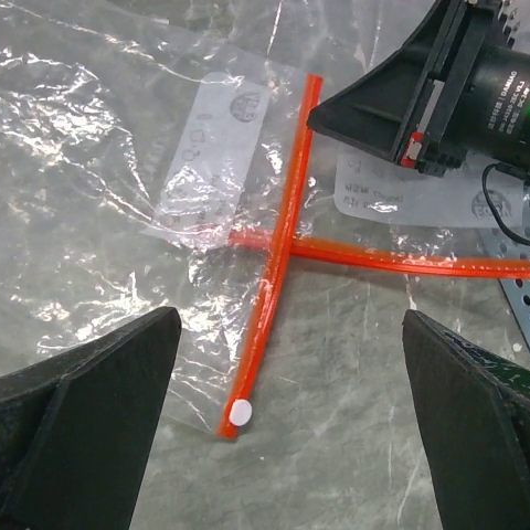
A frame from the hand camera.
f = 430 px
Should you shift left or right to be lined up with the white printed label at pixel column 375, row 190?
right

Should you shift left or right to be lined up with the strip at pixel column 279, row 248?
left

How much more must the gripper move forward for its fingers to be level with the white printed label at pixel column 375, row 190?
193 millimeters

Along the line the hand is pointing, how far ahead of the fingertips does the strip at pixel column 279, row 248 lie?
118 millimeters

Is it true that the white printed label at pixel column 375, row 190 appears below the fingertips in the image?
no

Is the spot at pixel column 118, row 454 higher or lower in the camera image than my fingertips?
lower

